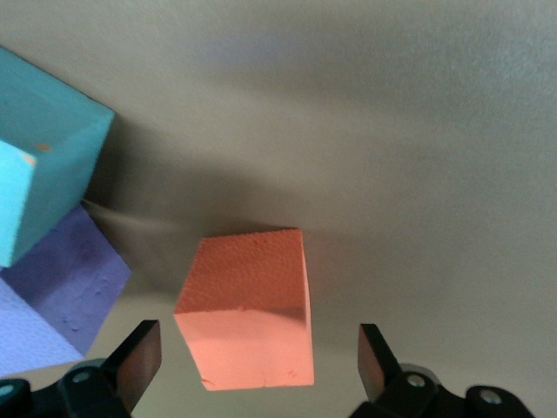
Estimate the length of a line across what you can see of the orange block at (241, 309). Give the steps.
True size ≈ 8.2 cm
Opposite edges: (237, 235), (247, 387)
Size in pixels = √((247 − 237)² + (387 − 235)²) = 152 px
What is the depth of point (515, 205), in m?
0.183
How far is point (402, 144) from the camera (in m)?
0.167
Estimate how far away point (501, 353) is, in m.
0.250
